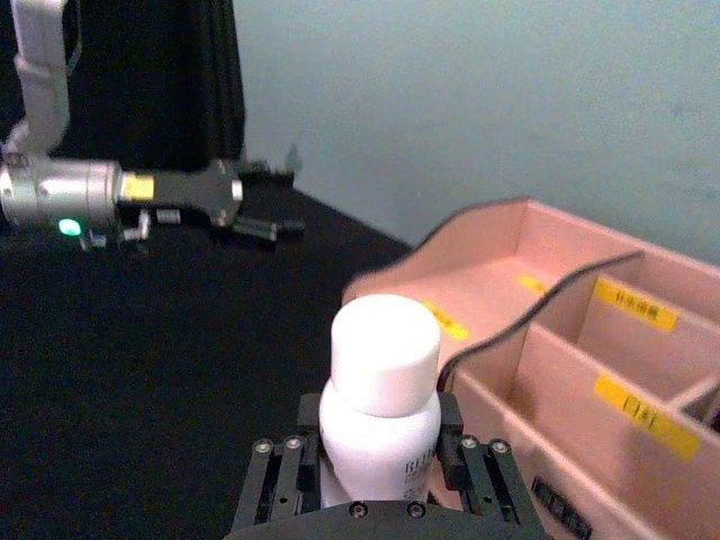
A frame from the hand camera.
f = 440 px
Q: Can you tell how far the point at (168, 248) is from the camera?
A: 0.592 m.
Q: i need the depth for the point at (479, 345)
A: 0.258 m.
Q: Find the distance between the point at (456, 62) and the camera.
A: 0.501 m.
Q: What depth would a depth sensor at the camera report for the point at (384, 30)?
A: 0.580 m.
